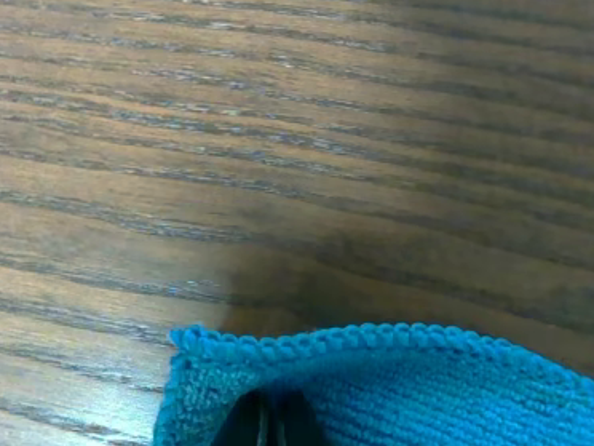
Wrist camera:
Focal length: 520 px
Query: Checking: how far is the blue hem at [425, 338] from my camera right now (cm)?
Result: Roughly 9.4cm
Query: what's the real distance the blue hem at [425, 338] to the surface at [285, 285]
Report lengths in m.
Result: Roughly 0.027m
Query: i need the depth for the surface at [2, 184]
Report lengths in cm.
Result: Roughly 10.4cm
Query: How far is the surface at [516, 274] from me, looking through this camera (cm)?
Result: Roughly 9.9cm
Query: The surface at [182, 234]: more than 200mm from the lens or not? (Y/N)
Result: N
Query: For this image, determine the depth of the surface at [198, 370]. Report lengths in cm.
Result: Roughly 9.5cm
